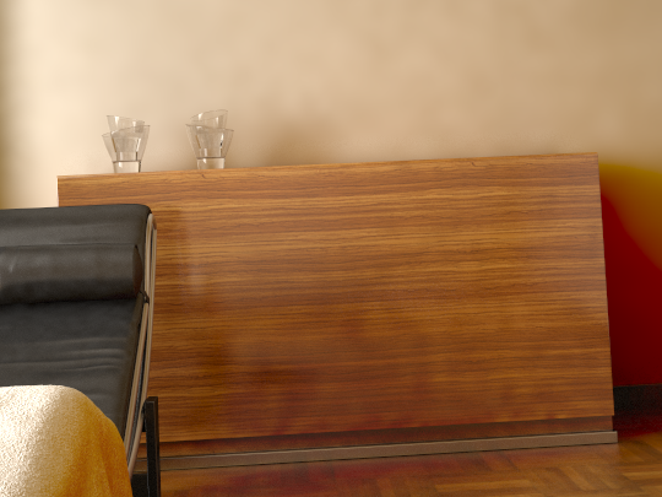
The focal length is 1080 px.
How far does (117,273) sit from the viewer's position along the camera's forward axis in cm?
255

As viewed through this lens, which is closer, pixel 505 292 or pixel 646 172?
pixel 505 292

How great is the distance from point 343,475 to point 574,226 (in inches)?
40.6

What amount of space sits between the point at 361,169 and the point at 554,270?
2.22 ft

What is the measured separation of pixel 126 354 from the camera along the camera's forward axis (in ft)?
8.12

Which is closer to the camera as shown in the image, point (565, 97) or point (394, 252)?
point (394, 252)

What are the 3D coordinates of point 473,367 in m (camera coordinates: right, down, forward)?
(0.44, 0.36, 3.38)

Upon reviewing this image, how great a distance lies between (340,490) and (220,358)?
0.57m

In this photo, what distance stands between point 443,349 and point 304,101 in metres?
1.01

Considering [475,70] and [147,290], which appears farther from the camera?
[475,70]

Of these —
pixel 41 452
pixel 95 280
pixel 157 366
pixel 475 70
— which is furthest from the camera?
pixel 475 70

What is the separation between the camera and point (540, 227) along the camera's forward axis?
3373mm

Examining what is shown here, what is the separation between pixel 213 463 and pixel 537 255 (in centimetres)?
117

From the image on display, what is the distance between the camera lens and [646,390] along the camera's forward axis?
385 centimetres

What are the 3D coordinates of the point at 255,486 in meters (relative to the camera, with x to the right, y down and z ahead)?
(-0.21, 0.66, 3.11)

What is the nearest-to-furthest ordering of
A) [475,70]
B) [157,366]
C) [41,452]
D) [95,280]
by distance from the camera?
1. [41,452]
2. [95,280]
3. [157,366]
4. [475,70]

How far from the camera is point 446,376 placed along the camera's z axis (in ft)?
11.1

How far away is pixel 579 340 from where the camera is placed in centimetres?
339

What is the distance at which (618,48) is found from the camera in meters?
3.81

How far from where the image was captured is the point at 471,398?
3381 millimetres

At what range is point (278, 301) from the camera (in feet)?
11.0

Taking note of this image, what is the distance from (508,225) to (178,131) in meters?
1.19

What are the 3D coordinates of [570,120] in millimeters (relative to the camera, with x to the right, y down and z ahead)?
(851, -451, 3810)
